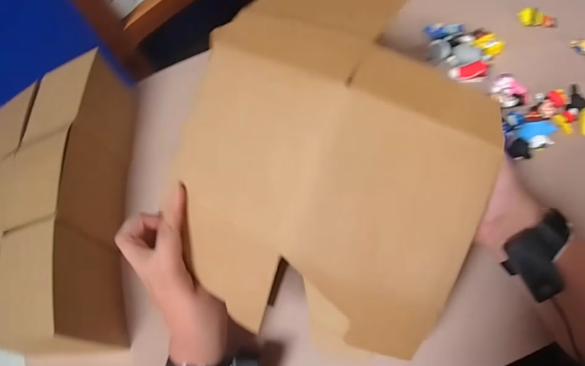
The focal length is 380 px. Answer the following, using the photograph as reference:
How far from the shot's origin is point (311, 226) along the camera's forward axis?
305mm

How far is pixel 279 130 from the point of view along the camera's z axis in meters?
0.315

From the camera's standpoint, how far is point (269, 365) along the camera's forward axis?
418 millimetres

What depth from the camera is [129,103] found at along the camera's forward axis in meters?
0.624

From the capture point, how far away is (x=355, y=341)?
32.6cm

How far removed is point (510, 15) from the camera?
0.519 m

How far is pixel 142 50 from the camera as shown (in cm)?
72.3

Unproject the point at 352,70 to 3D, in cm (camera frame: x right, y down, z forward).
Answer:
(4.7, -9.2, 29.8)

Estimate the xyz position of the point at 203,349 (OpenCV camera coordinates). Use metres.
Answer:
(-0.097, 0.167, 0.351)

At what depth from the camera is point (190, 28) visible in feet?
2.488

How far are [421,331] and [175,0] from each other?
0.729 metres

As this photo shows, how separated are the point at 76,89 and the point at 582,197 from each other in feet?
2.401

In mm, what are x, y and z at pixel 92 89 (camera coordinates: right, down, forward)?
(-326, -133, 534)

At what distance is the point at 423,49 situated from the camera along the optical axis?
0.536 m
